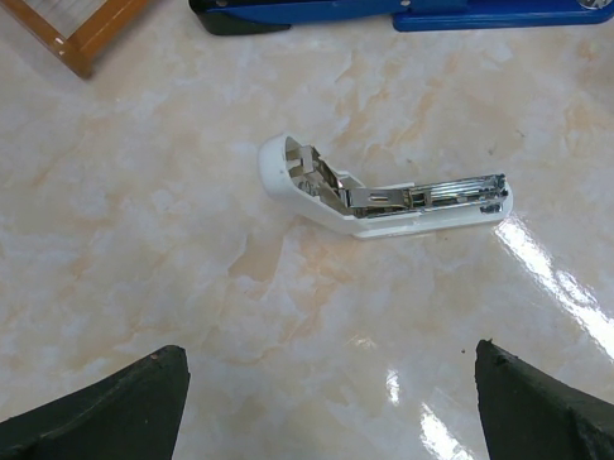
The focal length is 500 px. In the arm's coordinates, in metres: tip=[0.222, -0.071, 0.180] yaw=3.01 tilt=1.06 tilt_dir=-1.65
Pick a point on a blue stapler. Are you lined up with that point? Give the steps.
Blue stapler: pixel (226, 12)
Going straight down, the gripper lands at: (355, 372)
Offset right in the picture: about -0.082 m
Offset up in the picture: about 0.238 m
Picture right, in the arm's axes = (cos(yaw), sin(yaw)) = (cos(3.01), sin(3.01)) = (-0.991, 0.131)
Picture up, in the arm's axes = (-sin(yaw), cos(yaw)) = (-0.131, -0.991)
Move = offset right * picture right + offset up * picture up = -0.082 * (-0.991, 0.131) + 0.238 * (-0.131, -0.991) = (0.050, -0.247) m
New position = tip + move = (0.222, -0.071) + (0.050, -0.247) = (0.272, -0.318) m
Length of the move = sqrt(0.050^2 + (-0.247)^2) = 0.252 m
Lined up (within 0.02 m)? 0.252 >= 0.02, so no
